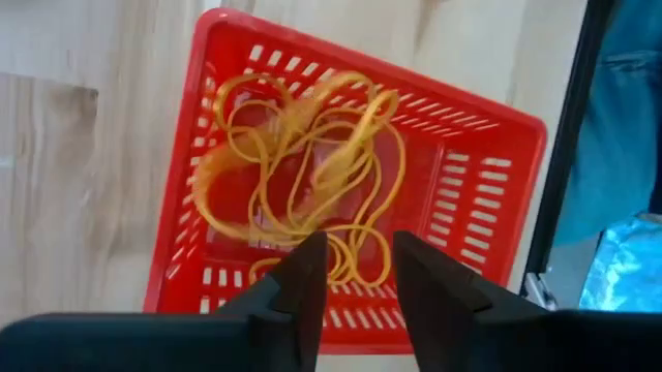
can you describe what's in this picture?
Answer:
a dark two-fingered gripper is over a red plastic basket holding a tangled yellow-orange cord, on a light wooden surface with some blue material off to the right.
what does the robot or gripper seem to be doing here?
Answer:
picking up or placing a cord
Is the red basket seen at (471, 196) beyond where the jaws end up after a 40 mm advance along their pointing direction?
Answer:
yes
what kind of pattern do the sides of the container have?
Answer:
they have rows of small elongated slots cut through them.
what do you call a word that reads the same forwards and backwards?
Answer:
it's called a palindrome, like "level".
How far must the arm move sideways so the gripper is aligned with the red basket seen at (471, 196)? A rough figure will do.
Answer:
right: 64 mm
